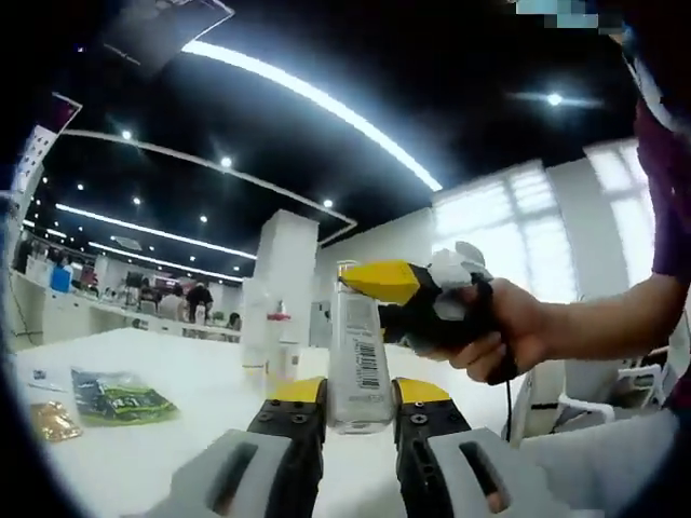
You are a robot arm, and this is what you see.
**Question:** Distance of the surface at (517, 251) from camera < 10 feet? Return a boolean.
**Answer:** True

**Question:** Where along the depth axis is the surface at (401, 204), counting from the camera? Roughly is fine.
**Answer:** Its depth is about 10 feet.

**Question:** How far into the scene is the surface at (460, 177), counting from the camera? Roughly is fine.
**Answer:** Estimated at 8 feet.

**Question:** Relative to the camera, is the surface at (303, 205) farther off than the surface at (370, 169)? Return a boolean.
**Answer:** True

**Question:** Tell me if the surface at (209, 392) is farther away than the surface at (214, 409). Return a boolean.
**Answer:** True

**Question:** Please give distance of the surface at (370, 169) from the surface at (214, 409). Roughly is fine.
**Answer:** Best guess: 9 feet.

